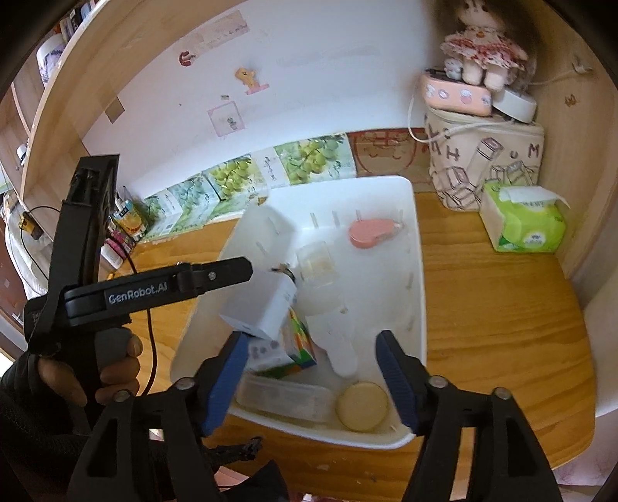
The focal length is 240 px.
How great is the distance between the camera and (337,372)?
0.238 m

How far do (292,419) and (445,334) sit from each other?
0.194m

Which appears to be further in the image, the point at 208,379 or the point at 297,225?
the point at 297,225

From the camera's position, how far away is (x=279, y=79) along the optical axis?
34.1 cm

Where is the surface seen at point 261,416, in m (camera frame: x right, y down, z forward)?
(-0.047, 0.134, 0.186)

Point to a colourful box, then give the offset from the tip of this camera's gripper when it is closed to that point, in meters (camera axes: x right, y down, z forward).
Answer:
(299, 340), offset (-0.014, 0.035, 0.107)

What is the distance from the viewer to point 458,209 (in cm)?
34.6

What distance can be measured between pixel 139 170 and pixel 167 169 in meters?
0.123

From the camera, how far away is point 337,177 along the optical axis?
1.648 feet

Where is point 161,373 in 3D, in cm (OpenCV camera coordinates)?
(-25.4, 17.5, 31.5)

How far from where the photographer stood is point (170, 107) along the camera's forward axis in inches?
15.16

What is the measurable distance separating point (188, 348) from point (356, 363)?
189mm

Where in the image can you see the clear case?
(284, 398)

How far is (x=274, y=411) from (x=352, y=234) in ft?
0.878

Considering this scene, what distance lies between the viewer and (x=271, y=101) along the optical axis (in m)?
0.379

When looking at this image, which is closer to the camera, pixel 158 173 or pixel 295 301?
pixel 295 301

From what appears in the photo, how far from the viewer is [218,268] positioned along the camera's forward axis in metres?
0.157

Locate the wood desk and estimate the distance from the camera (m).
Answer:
(502, 309), 0.233 m

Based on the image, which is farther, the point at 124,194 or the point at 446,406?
the point at 124,194

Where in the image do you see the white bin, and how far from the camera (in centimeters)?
(419, 270), 20.4 centimeters

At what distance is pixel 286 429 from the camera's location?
148 mm
